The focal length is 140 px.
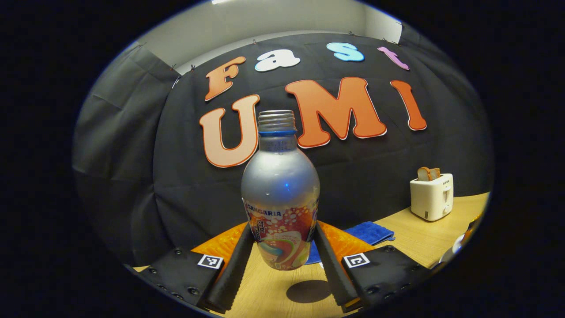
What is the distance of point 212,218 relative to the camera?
1.607 ft

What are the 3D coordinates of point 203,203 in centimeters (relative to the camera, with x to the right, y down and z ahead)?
(-32.4, 19.5, 49.5)

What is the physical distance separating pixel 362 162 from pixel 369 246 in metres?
0.427

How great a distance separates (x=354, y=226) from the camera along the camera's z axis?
0.426m

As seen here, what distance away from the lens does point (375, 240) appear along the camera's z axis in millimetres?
272

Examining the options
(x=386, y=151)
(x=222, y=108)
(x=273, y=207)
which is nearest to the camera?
(x=273, y=207)

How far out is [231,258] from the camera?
7.3 centimetres

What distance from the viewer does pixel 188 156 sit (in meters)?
0.525

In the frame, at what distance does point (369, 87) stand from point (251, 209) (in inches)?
26.72

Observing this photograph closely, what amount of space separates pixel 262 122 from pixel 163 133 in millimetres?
767

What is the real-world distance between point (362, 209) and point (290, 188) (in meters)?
0.482

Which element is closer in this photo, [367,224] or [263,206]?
[263,206]

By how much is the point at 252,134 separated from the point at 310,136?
0.676 ft

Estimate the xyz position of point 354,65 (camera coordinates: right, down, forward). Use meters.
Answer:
(0.363, -0.546, 0.471)

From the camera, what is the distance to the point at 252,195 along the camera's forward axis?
3.65 inches

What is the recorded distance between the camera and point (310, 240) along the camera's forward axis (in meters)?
0.117

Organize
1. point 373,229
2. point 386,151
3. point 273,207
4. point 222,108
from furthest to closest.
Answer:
point 222,108, point 386,151, point 373,229, point 273,207

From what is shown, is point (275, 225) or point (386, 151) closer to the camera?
point (275, 225)

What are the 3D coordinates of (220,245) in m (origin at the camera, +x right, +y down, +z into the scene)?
(-0.050, 0.078, 0.088)

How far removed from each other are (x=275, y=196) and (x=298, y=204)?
0.017 metres

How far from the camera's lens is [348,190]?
0.436 meters

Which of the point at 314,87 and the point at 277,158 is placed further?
the point at 314,87

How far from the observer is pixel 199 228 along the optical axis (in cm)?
48.8
